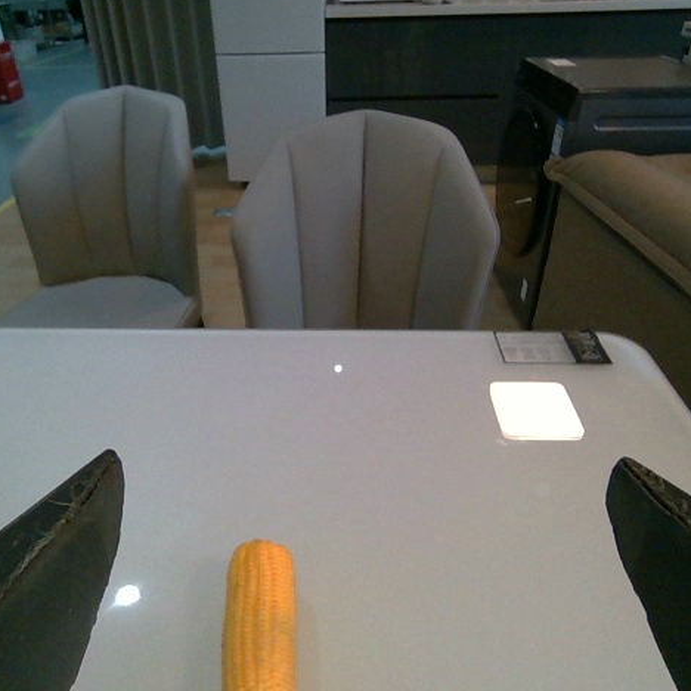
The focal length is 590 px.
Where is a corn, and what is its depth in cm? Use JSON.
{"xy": [259, 650], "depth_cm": 37.4}
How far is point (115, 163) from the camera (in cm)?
135.8
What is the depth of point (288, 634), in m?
0.392
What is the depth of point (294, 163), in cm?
101.3
